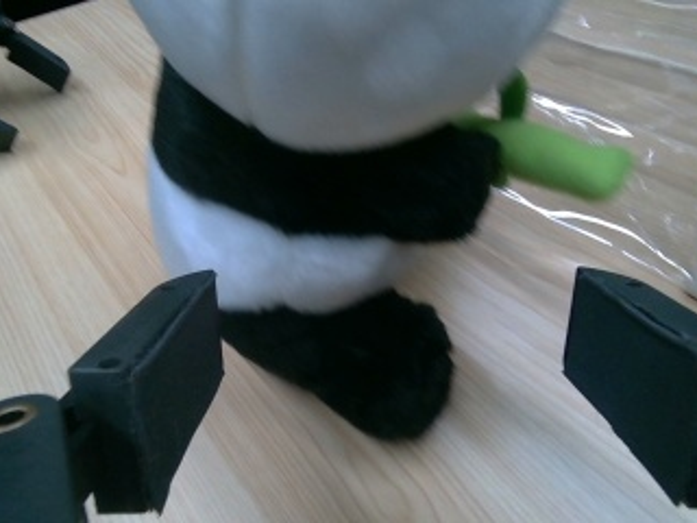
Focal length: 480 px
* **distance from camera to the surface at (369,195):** 130 mm
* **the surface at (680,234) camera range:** 227 mm
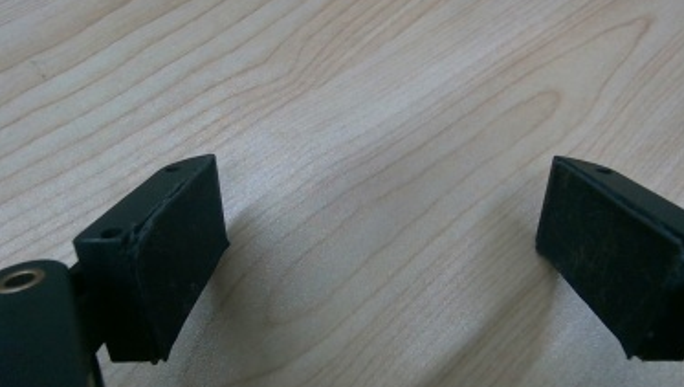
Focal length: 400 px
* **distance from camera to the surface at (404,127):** 115 mm
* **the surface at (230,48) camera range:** 127 mm
